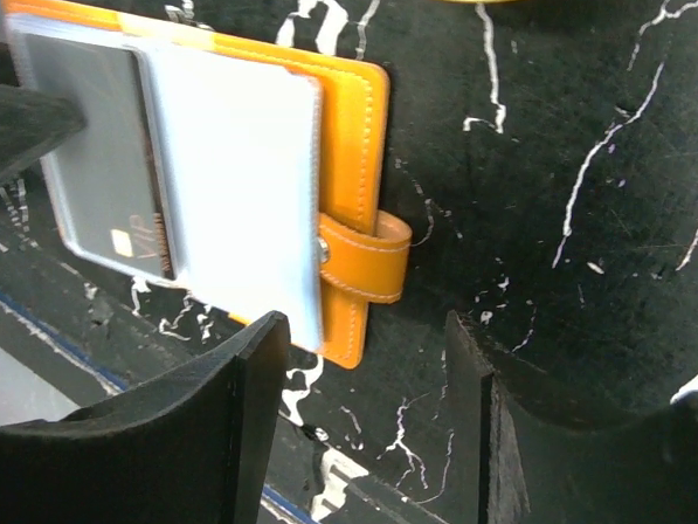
From where the picture was taken, the spot at pixel (x=261, y=0) is about 5.7 inches away.
From the viewpoint of this photo, the spot at pixel (x=234, y=4) is 5.9 inches away.
The estimated distance from the spot at pixel (x=276, y=443) to the spot at pixel (x=67, y=23) is 7.5 inches.
